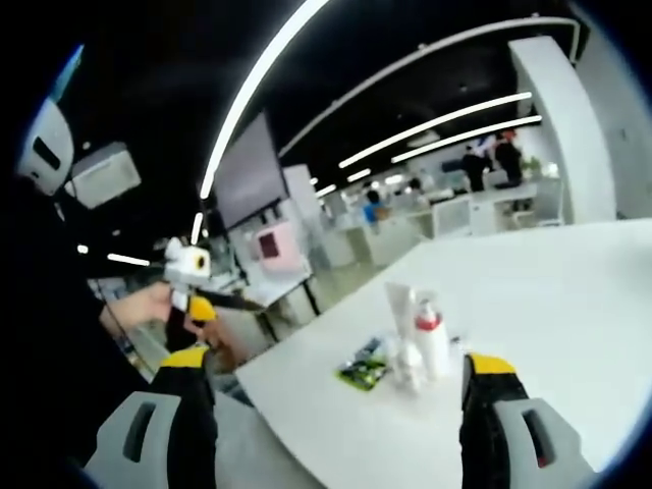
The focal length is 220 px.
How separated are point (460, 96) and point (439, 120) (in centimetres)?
90.0

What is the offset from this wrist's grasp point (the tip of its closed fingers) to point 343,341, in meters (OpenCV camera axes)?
(0.002, 0.176, 0.426)

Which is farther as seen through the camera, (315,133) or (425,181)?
(425,181)

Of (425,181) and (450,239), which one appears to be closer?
(450,239)

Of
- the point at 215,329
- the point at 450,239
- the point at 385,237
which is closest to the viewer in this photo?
the point at 450,239

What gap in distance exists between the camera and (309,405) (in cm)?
35.3

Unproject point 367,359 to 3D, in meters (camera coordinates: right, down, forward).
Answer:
(0.063, 0.231, 0.444)

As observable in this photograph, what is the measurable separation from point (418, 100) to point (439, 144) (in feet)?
4.888

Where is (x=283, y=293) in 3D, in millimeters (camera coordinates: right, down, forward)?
(-200, 137, 758)

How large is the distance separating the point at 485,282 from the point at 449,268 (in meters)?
0.208

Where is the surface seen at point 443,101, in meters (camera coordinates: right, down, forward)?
(2.096, -3.105, 3.146)

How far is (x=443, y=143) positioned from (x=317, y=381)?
5.409 metres

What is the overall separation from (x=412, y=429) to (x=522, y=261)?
64.8 centimetres

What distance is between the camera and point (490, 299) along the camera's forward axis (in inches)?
18.23

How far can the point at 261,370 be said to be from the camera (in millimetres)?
522

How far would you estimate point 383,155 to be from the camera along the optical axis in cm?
509.5

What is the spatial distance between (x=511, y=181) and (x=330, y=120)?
10.581 feet

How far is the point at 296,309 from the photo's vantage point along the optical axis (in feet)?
7.190

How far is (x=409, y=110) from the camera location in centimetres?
346.4

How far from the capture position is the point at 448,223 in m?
1.728

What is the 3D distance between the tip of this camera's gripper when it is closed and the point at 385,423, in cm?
26.1

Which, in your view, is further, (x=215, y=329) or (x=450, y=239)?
(x=215, y=329)

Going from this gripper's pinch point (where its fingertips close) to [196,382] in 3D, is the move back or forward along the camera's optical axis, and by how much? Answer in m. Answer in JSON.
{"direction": "back", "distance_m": 0.061}

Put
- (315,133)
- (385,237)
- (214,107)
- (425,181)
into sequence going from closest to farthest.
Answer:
(214,107) < (385,237) < (315,133) < (425,181)

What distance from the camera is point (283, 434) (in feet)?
0.942

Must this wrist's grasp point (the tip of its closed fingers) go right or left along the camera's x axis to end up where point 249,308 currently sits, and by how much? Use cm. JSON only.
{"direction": "left", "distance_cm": 17.5}

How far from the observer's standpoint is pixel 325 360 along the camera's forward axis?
1.637 feet
